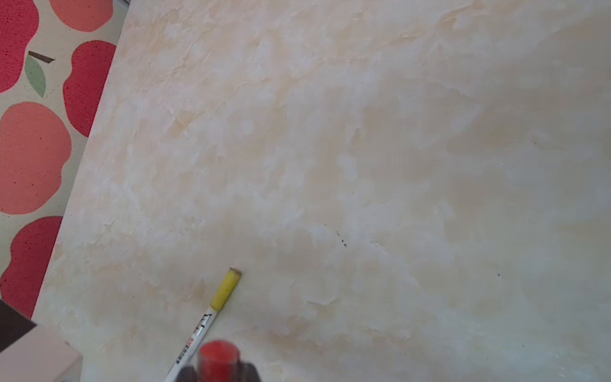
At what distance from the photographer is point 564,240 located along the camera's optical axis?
25.5 cm

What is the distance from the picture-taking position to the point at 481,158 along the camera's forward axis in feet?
0.941

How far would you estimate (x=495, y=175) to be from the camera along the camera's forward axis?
28.1 centimetres

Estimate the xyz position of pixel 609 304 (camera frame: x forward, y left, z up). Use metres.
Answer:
(0.240, -0.148, -0.053)

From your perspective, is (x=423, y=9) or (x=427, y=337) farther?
(x=423, y=9)

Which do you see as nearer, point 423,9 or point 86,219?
point 423,9

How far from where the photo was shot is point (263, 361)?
0.329 m

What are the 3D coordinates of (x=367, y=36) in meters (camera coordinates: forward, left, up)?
(0.358, -0.051, 0.131)

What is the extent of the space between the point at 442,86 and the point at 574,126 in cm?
8.1

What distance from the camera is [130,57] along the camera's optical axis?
602 mm

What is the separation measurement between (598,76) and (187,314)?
14.19 inches

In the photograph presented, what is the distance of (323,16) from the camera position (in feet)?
1.283

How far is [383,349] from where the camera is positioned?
0.286 meters

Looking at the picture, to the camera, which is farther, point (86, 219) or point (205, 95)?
point (86, 219)

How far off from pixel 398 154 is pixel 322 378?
0.167m

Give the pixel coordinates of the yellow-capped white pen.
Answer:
(199, 338)

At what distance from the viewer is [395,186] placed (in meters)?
0.311

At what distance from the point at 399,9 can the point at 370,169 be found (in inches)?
5.29
